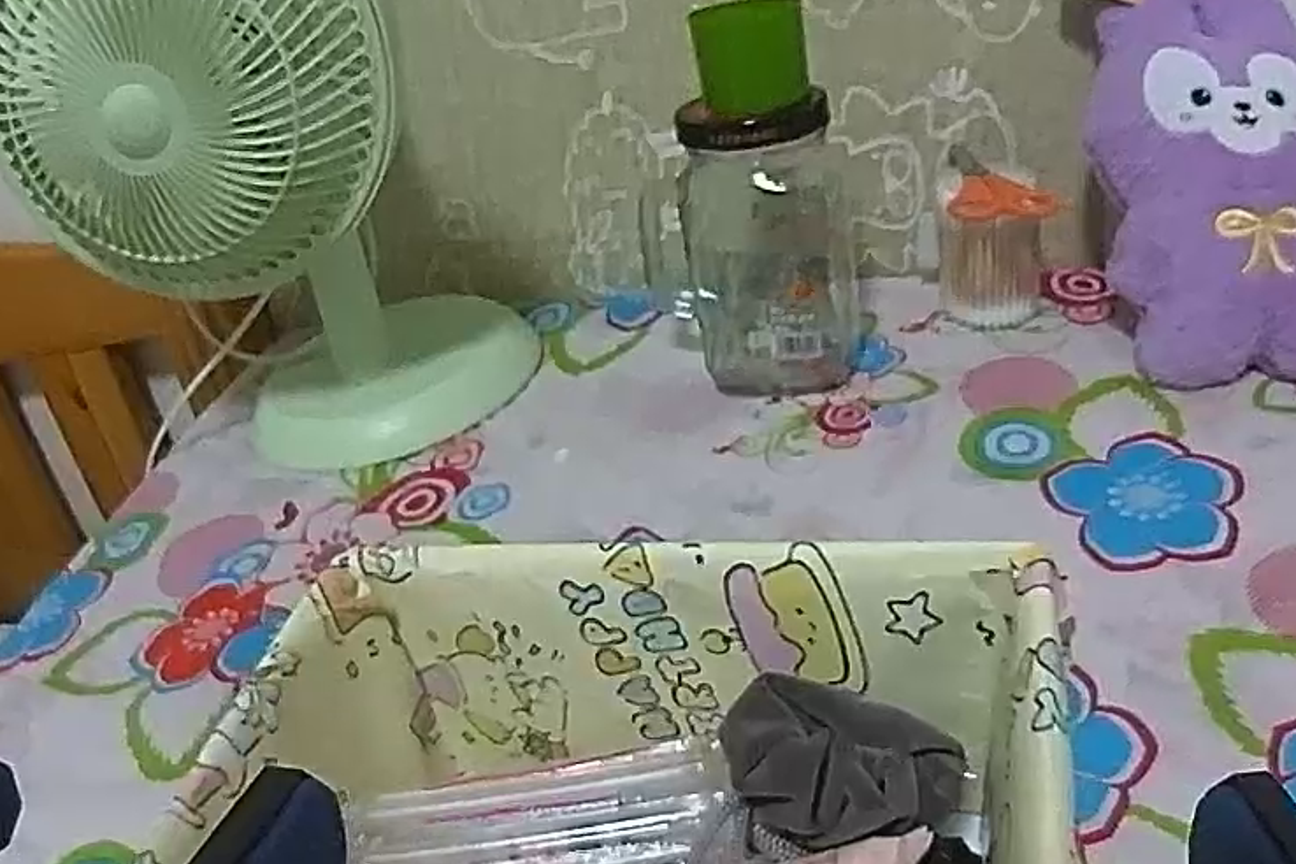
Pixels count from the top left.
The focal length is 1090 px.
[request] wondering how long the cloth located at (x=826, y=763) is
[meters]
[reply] 0.06 meters
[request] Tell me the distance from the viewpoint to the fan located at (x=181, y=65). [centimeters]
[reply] 37 centimeters
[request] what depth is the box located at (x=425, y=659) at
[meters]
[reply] 0.30 meters
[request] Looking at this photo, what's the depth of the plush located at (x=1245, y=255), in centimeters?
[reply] 46 centimeters
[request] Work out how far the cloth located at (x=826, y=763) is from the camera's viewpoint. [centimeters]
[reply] 24 centimeters
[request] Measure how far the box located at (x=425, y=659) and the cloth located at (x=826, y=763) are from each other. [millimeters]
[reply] 128 millimeters
